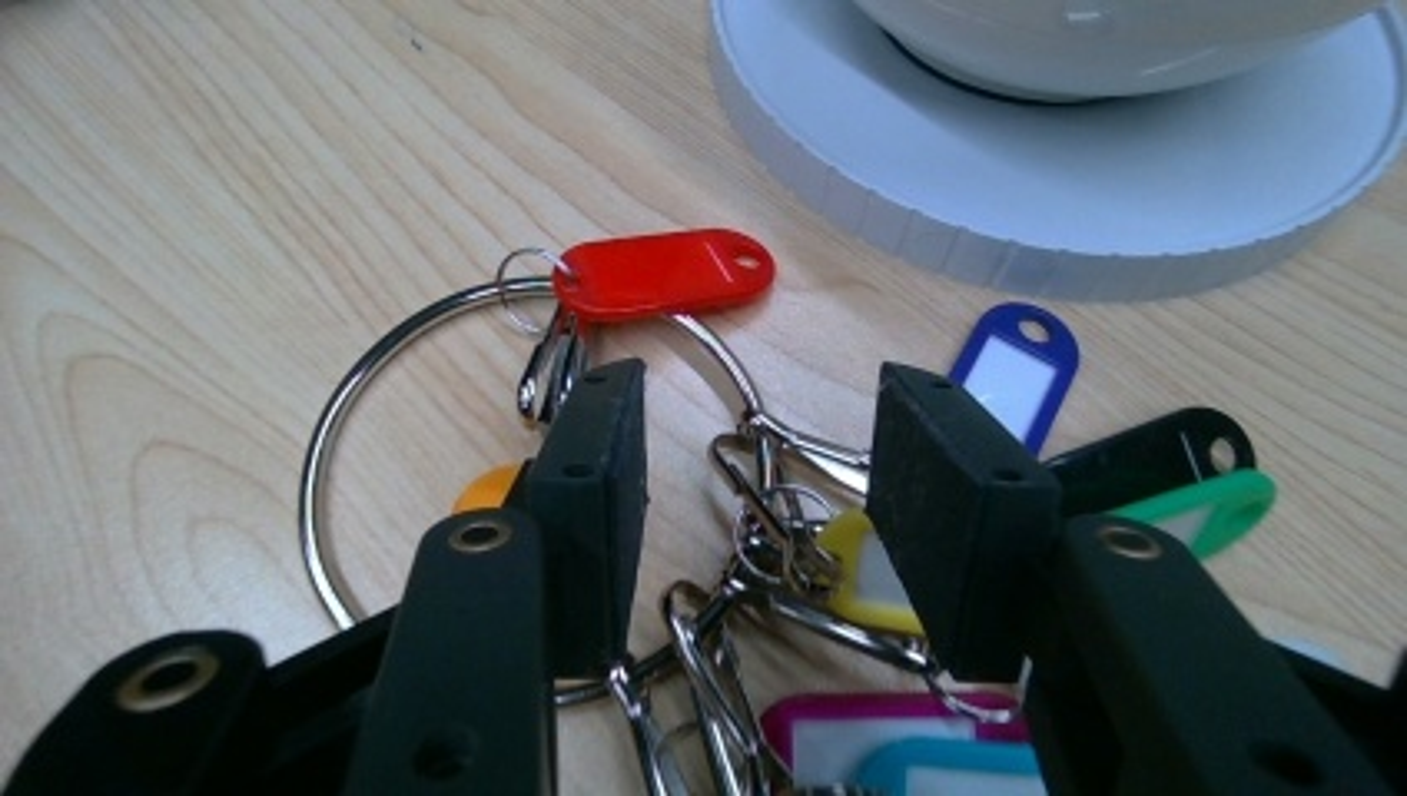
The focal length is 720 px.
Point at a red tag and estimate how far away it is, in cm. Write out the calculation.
Location: (691, 273)
Opposite edges: (555, 287), (769, 264)
Size in pixels = √((769 − 555)² + (287 − 264)²) = 215 px
Real size ≈ 4.5 cm
Depth = focal length × real size ÷ size in pixels = 720 × 4.5 ÷ 215 = 15.1 cm
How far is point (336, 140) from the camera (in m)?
0.18
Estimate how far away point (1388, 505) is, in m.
0.13
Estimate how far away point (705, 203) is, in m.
0.17
